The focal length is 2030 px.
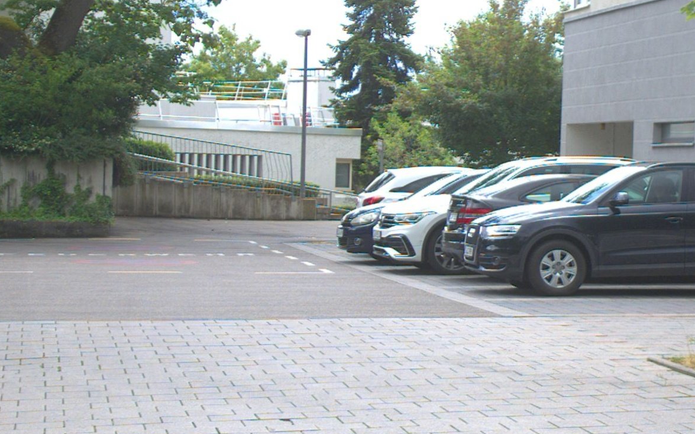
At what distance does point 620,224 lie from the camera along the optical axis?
23363 millimetres

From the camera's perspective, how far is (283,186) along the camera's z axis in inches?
2189

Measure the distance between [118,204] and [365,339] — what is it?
73.9 feet

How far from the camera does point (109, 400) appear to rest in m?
14.0

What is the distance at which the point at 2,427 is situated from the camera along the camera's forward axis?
12736 millimetres

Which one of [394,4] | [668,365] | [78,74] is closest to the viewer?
[668,365]

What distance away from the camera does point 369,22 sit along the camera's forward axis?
71.7m

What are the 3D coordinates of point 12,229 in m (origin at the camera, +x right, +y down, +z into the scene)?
(-6.39, 0.24, 38.69)

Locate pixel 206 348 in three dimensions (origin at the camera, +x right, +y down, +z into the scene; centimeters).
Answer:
(-119, 110, 1702)

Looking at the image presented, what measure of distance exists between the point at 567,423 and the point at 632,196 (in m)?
11.4

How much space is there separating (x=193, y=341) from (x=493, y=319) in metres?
3.65

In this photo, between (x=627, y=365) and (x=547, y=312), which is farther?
(x=547, y=312)

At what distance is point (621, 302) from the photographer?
22.5 metres

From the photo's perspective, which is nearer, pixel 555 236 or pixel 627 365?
pixel 627 365

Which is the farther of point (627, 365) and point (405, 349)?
point (405, 349)

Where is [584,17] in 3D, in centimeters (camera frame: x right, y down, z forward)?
(571, -479, 4879)

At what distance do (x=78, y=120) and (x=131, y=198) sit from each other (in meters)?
5.45

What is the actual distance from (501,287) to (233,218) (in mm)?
21528

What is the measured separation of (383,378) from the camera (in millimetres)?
14832

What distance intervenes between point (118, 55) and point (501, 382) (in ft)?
92.0

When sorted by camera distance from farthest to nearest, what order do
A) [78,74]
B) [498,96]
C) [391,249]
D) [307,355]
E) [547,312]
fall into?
[498,96] → [78,74] → [391,249] → [547,312] → [307,355]

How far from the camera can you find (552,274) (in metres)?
23.3

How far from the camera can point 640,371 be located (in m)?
15.0
